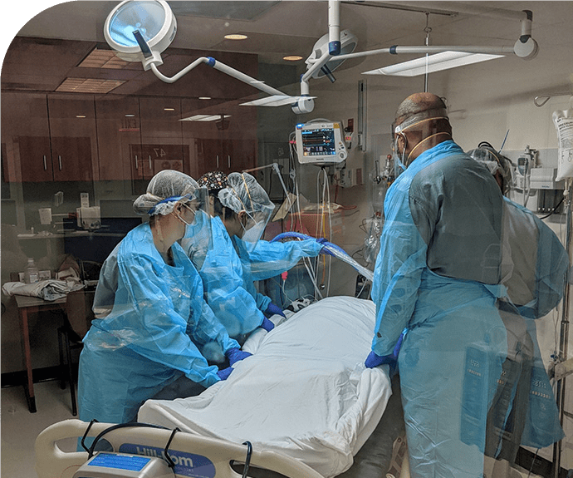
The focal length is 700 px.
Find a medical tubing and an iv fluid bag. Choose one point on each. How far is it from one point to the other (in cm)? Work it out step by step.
Medical tubing: pixel (332, 249), depth ≈ 309.3 cm
Iv fluid bag: pixel (564, 143), depth ≈ 281.8 cm
Gap in the image plane ≈ 101.5 cm
Depth gap = 309.3 - 281.8 = 27.5 cm
Distance = √(gap in the image plane² + depth gap²) = √(101.5² + 27.5²) = 105.2 cm
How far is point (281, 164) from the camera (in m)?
3.018
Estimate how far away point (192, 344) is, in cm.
295.2
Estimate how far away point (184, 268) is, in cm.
294.9
